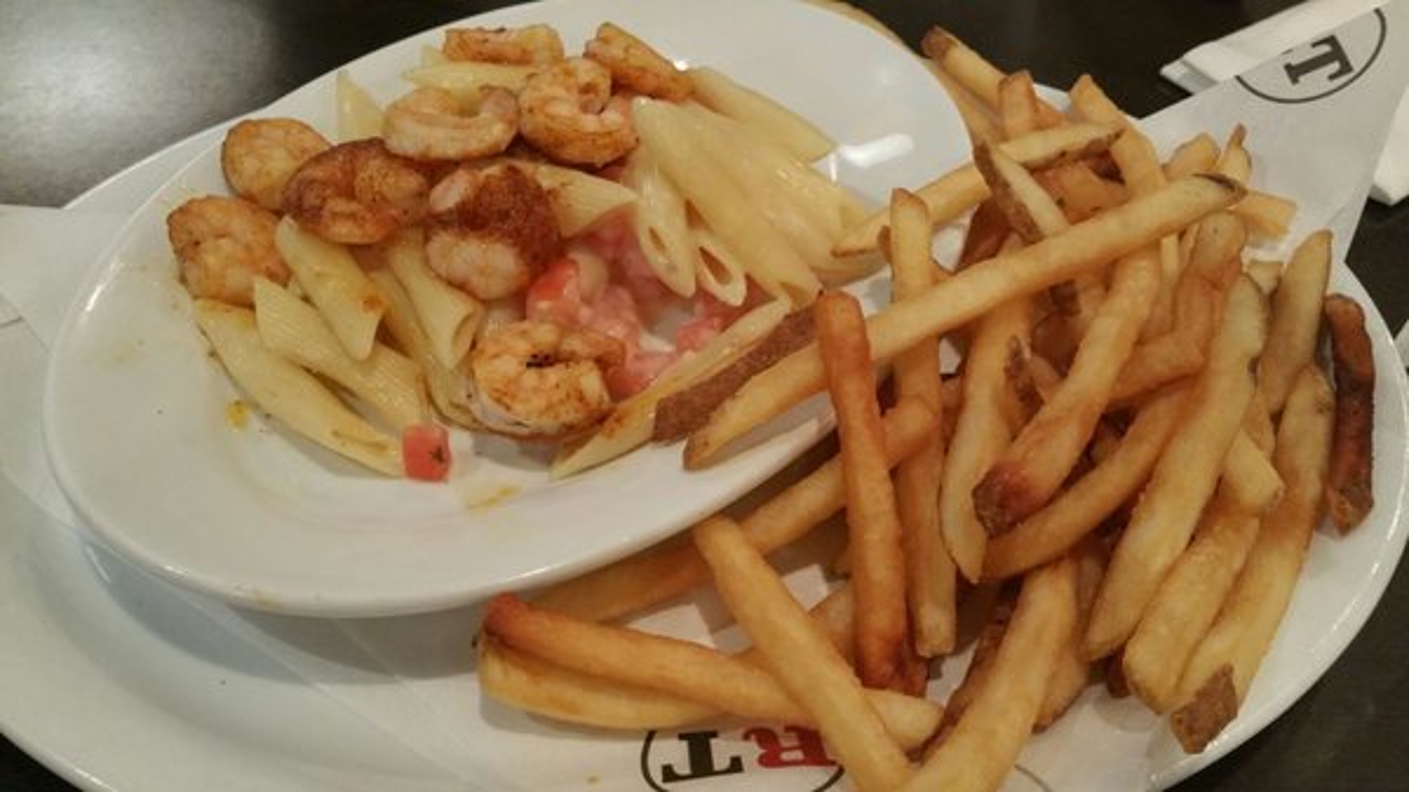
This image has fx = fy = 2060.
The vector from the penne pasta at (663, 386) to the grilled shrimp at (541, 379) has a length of 28 mm.
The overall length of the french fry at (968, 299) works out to 122 mm.
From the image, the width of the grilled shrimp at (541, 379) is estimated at 25 mm.
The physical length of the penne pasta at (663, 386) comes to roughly 62 mm.
